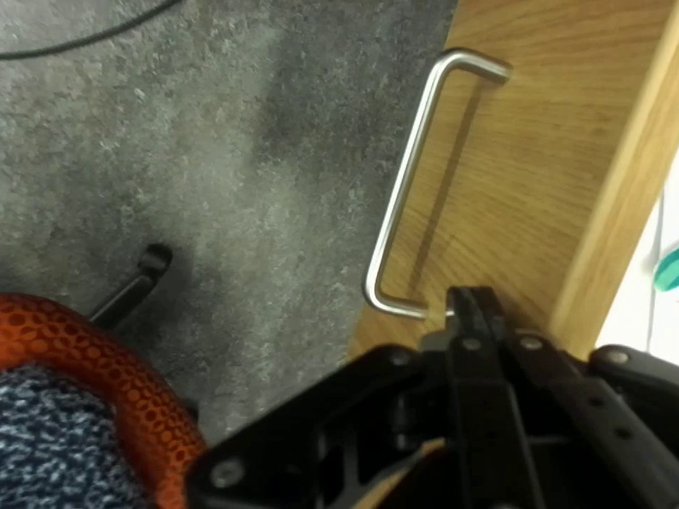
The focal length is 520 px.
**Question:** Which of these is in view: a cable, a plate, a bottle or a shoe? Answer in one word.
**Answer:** Cable

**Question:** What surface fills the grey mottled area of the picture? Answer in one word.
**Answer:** Floor

**Question:** Camera distance of the handle at x=403, y=184? Report lengths in cm. Reply in plain English.
**Answer:** The scene depth at the handle at x=403, y=184 is 18.8 centimeters.

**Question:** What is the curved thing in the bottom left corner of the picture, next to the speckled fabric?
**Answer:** An orange patterned rounded edge

